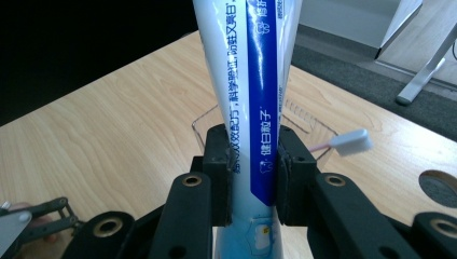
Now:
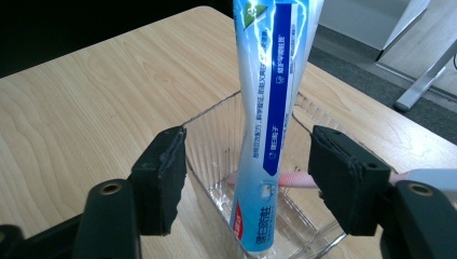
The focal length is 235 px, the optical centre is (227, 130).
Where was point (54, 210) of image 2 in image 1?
[106, 194]
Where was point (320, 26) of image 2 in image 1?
[318, 31]
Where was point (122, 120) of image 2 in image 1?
[148, 126]
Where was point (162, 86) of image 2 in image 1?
[177, 98]
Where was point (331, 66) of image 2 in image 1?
[331, 67]
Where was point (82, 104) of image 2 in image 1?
[116, 116]
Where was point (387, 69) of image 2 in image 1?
[387, 66]
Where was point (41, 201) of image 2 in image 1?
[96, 188]
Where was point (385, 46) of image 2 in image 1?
[382, 44]
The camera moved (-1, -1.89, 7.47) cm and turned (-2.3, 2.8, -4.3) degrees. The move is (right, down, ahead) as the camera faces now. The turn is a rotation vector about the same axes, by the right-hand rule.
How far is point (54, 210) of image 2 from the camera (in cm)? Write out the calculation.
Match in image 1: (106, 194)
Lens distortion: small
With the camera's turn undone = (106, 194) rotated by (2.3, -2.8, 4.3) degrees = (88, 176)
Shift in x = 88 - 54 = 34 px
Pixels from centre = 88 - 227 = -139 px
Depth = (focal length * move right - pixels from centre * move ahead) / shift = (235 * (-1) - (-139) * 7.47) / 34 = (-235 - (-1038.33)) / 34 = 803.33 / 34 = 23.6 cm
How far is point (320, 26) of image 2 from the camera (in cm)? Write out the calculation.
Match in image 1: (318, 31)
Lens distortion: small
With the camera's turn undone = (318, 31) rotated by (2.3, -2.8, 4.3) degrees = (314, 28)
Shift in x = 314 - 320 = -6 px, too small to triangulate
Estimated depth ~ 151.2 cm
